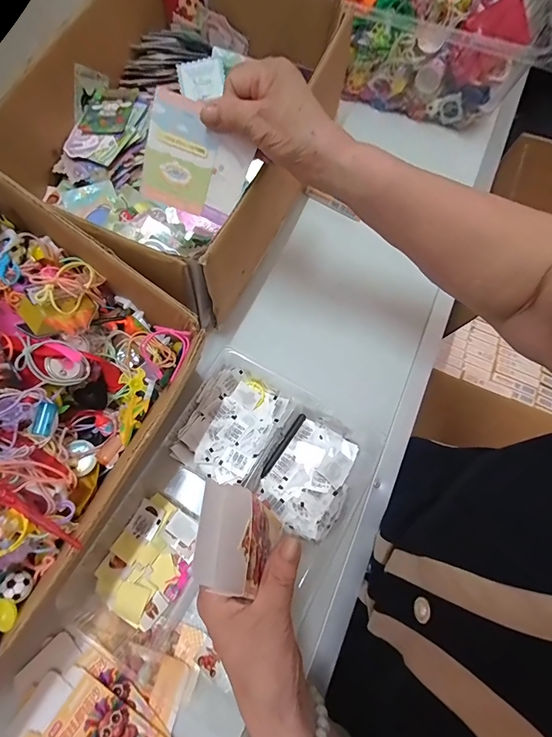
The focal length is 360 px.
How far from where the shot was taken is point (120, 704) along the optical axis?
0.313m

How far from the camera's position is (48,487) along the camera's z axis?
0.824 ft

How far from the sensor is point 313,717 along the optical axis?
24.6cm

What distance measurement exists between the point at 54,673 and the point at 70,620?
0.144 ft

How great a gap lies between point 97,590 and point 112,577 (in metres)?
0.033

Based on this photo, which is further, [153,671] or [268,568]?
[153,671]

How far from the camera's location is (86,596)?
0.348m

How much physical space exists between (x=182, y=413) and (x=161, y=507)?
0.346 ft

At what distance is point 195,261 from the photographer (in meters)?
0.335

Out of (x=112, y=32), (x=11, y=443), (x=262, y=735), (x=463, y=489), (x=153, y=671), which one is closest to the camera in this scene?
(x=262, y=735)

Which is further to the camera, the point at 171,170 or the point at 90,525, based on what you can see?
the point at 171,170

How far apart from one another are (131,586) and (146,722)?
11.9 centimetres

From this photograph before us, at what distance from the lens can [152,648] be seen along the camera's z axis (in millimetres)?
336

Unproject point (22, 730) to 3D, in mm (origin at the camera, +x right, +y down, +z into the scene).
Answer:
(-240, 342, 298)

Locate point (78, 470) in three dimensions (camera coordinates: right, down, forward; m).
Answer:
(-0.174, 0.090, 0.293)

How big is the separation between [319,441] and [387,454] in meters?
0.091

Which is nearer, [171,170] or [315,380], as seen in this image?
[171,170]

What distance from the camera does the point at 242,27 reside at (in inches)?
21.17

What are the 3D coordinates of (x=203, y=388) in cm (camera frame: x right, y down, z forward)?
(-8.4, 2.5, 39.4)

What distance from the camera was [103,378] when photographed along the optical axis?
32.6cm

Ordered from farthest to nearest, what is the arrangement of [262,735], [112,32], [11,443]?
[112,32]
[11,443]
[262,735]

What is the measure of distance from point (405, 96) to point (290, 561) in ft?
2.336

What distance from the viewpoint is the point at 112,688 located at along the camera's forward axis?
12.45 inches
